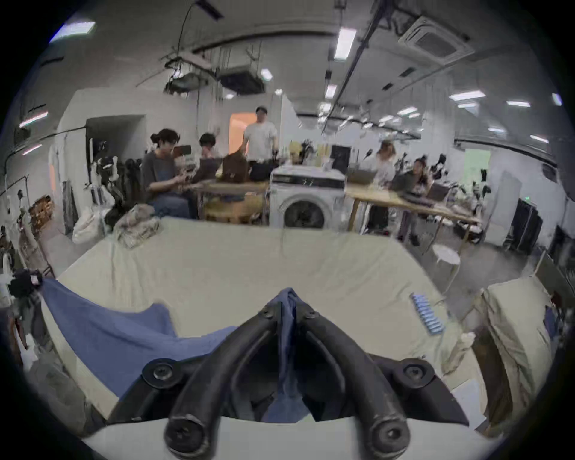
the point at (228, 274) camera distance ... 64.4 centimeters
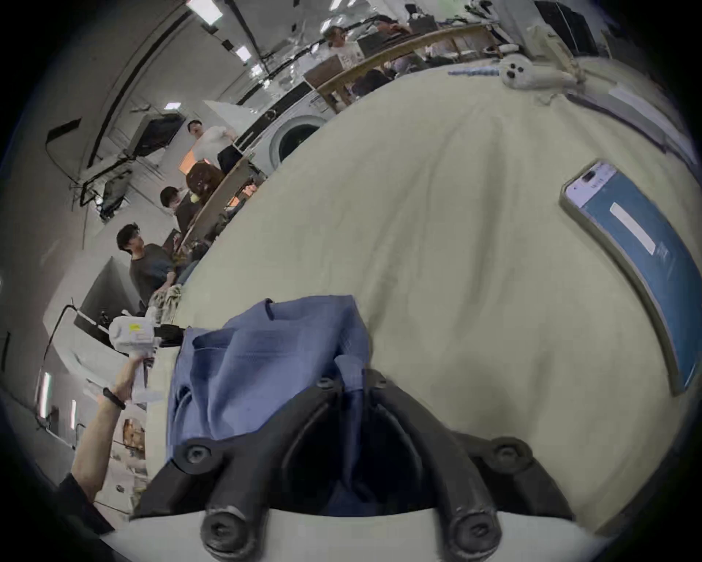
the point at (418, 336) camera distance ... 10.2 centimeters
